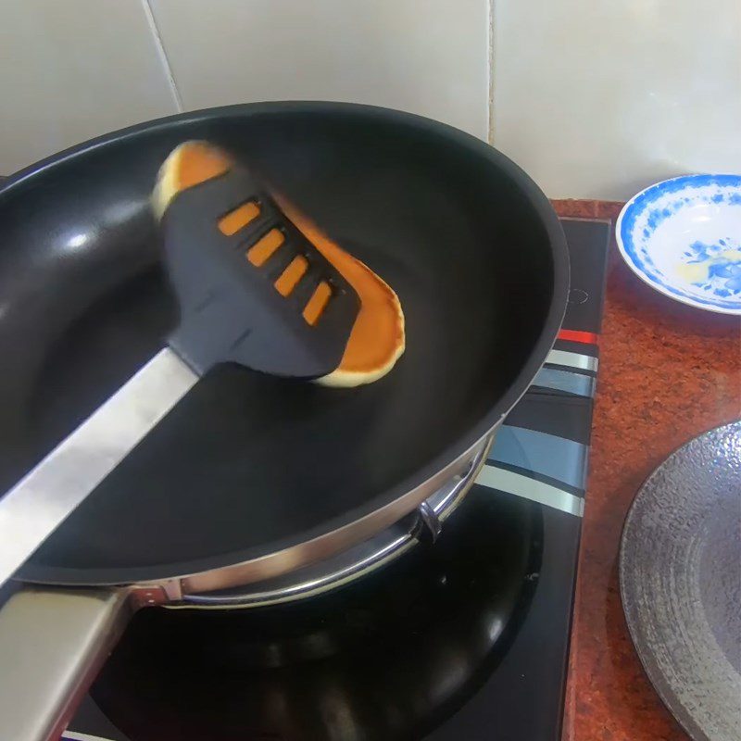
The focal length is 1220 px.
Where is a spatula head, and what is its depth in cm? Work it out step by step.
Pixel: (252, 282)
Opposite edges: (180, 192), (324, 373)
Size in pixels = sqrt((324 - 180)^2 + (373 - 192)^2) = 231 px
Physical size ≈ 8.5 cm
Depth = focal length * physical size / size in pixels = 1220 * 8.5 / 231 = 44.9 cm
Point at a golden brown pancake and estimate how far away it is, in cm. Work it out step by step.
Pixel: (369, 286)
Opposite edges: (174, 151), (398, 357)
Size in pixels = sqrt((398 - 174)^2 + (357 - 151)^2) = 304 px
Physical size ≈ 11.5 cm
Depth = focal length * physical size / size in pixels = 1220 * 11.5 / 304 = 46.2 cm
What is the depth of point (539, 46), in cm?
49.5
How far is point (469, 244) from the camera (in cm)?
49.3
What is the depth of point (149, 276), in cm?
51.4
